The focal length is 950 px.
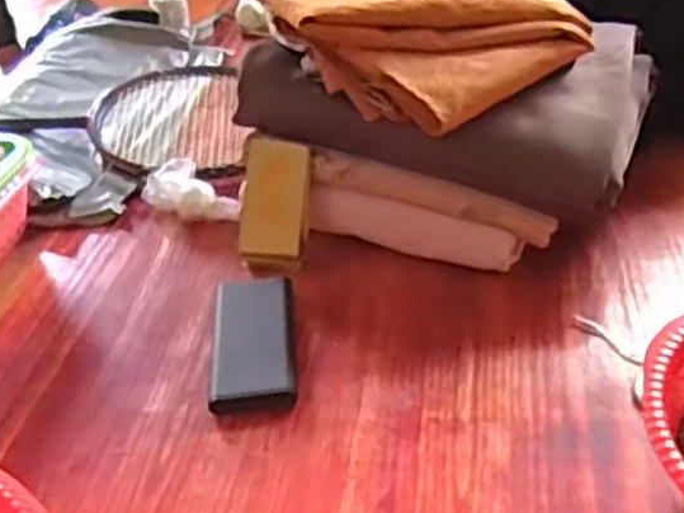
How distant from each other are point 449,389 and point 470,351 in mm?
47

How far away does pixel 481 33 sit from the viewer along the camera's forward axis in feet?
2.672

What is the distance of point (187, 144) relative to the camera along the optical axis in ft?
3.404

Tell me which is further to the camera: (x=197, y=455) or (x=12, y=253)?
(x=12, y=253)

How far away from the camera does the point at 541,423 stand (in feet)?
2.145

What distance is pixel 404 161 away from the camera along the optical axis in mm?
801

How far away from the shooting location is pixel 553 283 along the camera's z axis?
0.791m

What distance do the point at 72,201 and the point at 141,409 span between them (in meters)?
0.310

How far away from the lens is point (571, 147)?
751 mm

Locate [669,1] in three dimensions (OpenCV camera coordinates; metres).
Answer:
(0.327, -0.254, 0.929)

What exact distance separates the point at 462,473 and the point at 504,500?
35 mm

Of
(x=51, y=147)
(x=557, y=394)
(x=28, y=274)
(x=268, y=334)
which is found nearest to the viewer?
(x=557, y=394)

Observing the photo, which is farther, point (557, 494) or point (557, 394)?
point (557, 394)

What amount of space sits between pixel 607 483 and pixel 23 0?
132.1 cm

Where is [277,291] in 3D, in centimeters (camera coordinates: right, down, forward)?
(-5.4, 2.9, 79.9)

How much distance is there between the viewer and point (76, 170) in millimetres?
978

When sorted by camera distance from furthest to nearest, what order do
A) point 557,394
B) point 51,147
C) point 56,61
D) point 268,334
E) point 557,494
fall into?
point 56,61 → point 51,147 → point 268,334 → point 557,394 → point 557,494

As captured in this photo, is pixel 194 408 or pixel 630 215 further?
pixel 630 215

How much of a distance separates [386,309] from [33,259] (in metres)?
0.336

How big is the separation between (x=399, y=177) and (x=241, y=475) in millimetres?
298

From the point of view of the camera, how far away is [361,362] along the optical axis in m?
0.724

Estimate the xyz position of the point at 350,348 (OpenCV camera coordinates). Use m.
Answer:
(0.007, 0.072, 0.739)

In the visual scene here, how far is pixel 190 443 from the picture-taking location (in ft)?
2.186
